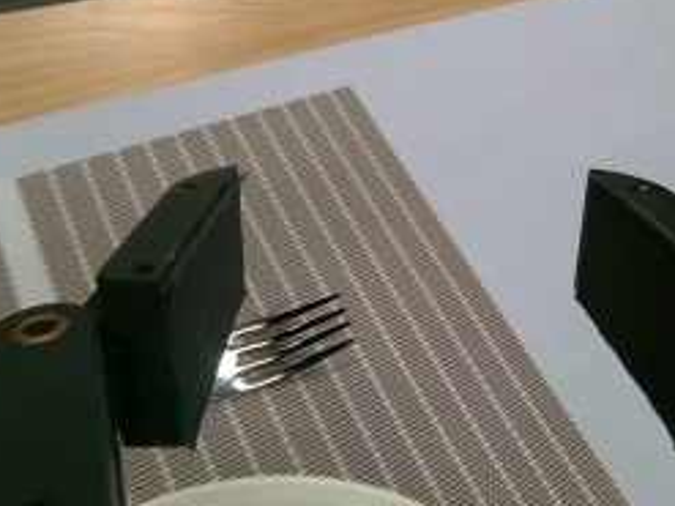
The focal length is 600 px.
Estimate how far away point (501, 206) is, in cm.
27.7
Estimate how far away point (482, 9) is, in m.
0.39
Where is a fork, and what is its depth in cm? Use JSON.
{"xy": [277, 345], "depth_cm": 21.4}
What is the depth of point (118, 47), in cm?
29.7
